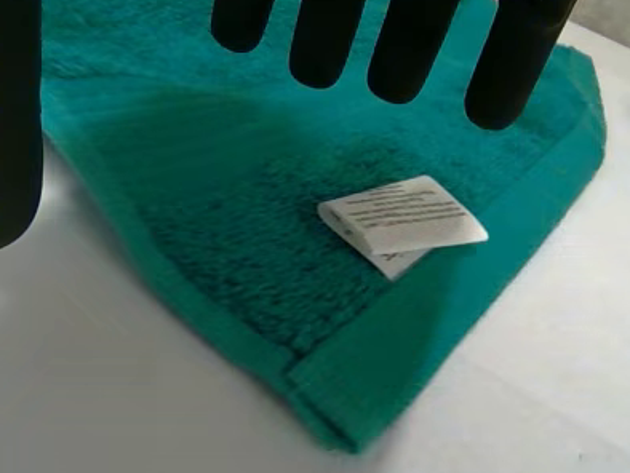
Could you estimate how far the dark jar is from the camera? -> No dark jar in view
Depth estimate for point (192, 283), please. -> 135 millimetres
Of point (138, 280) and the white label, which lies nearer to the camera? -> Point (138, 280)
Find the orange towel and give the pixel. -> Orange towel not visible
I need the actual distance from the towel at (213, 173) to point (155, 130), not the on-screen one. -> 21 millimetres
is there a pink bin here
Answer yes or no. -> No
